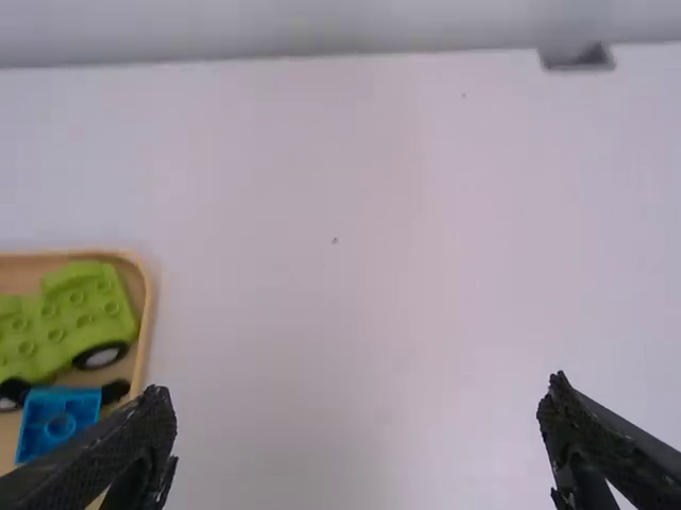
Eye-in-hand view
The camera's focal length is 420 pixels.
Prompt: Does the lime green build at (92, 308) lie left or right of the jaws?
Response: left

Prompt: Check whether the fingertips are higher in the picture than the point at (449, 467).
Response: yes

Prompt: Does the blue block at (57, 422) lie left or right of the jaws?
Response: left

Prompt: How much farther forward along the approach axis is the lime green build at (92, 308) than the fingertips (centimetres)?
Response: 13.4 centimetres

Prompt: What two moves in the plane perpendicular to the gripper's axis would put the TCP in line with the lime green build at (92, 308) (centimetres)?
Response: 15.1 centimetres to the left and 6.0 centimetres down

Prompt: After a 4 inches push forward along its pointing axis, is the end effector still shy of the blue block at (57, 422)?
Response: no

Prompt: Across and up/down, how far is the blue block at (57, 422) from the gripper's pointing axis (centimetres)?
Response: 15.3 centimetres to the left and 9.9 centimetres down

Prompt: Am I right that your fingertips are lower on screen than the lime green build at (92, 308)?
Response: yes

